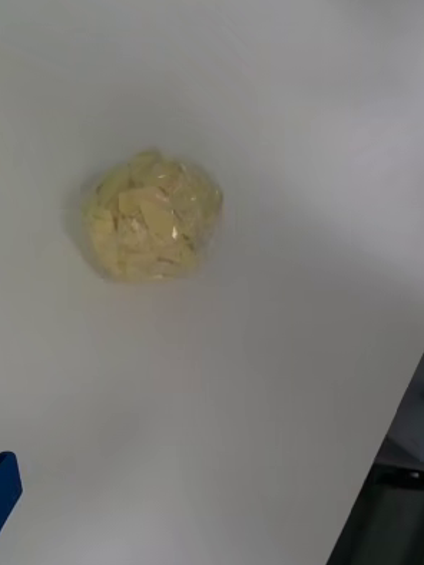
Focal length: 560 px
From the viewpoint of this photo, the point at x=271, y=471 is 0.304 m away.
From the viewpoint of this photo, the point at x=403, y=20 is 0.437 m away.
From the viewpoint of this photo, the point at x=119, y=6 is 0.349 m away.
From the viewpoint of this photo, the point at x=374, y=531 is 0.512 m away.
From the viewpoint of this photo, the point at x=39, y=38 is 0.325 m away.
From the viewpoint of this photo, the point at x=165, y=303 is 0.309 m away.
